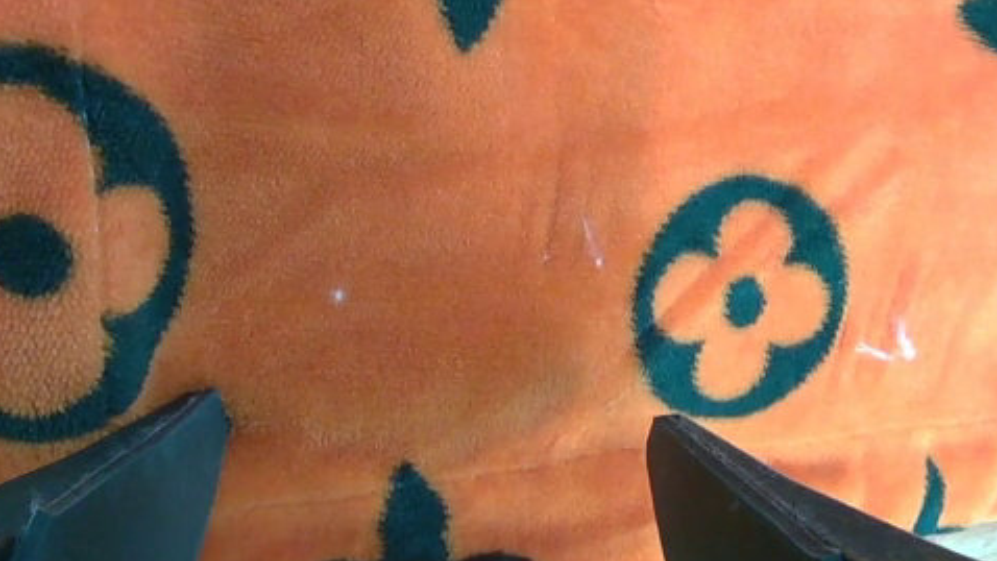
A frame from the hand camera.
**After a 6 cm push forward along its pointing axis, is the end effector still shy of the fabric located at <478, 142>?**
Nope

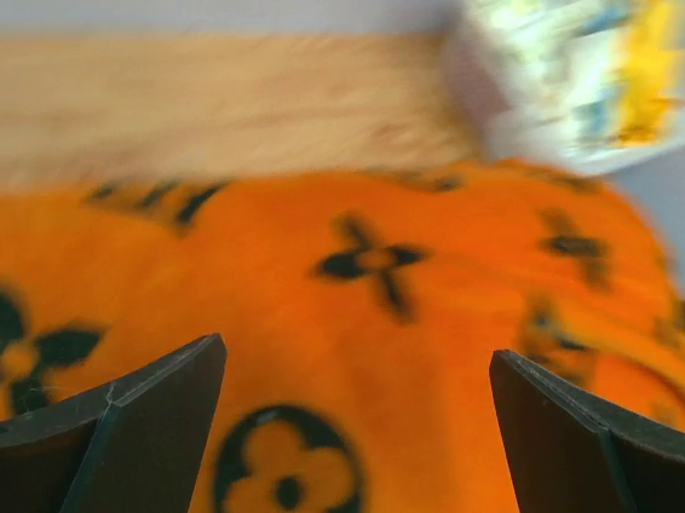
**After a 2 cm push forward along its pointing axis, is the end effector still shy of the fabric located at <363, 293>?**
Yep

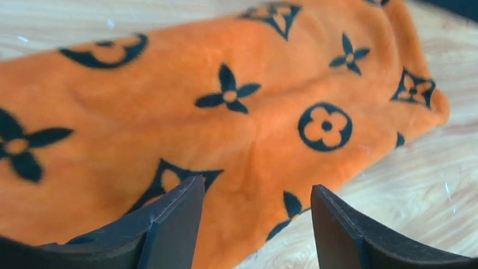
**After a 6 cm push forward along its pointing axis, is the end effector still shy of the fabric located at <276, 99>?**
Yep

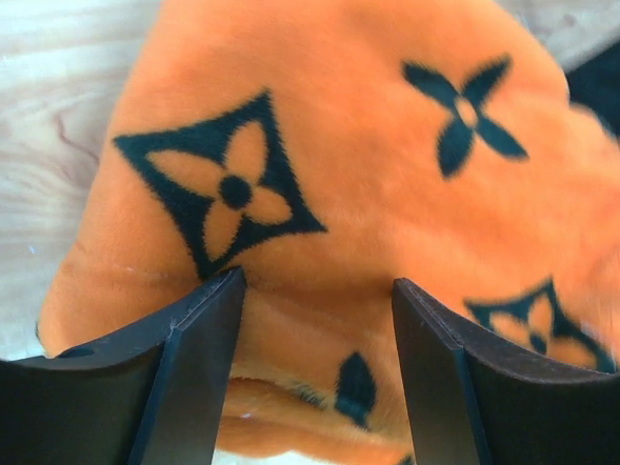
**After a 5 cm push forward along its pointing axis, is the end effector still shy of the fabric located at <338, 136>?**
Nope

